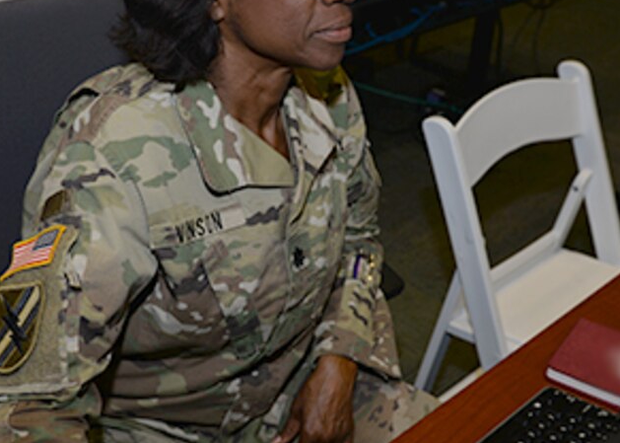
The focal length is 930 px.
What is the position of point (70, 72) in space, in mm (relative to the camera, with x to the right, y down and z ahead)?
(-290, -181, 1138)

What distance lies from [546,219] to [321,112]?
168 cm

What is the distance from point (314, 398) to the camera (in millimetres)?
1204

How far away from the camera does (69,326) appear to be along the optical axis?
0.92 m

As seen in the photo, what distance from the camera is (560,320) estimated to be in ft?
3.81

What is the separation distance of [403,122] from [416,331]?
120cm

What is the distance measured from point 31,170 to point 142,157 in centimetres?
20

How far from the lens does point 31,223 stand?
1.02 metres

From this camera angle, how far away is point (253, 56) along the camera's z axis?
1102mm

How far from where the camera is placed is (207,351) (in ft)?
3.68

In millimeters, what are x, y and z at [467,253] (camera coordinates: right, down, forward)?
(228, 46, 1334)

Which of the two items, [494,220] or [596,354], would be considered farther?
[494,220]

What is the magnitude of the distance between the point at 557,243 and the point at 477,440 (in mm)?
802

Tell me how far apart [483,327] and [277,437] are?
0.37 meters

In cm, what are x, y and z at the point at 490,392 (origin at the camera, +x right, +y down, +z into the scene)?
(20, 19, 103)

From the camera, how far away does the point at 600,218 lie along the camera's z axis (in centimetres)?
166

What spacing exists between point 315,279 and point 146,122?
30 centimetres

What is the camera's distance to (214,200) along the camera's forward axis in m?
1.04

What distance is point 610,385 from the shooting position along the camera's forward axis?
39.8 inches

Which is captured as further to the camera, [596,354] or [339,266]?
[339,266]

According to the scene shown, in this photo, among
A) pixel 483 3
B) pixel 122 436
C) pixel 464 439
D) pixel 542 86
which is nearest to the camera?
pixel 464 439

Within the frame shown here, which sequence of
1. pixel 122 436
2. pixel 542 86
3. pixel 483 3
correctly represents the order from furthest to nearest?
pixel 483 3 > pixel 542 86 > pixel 122 436
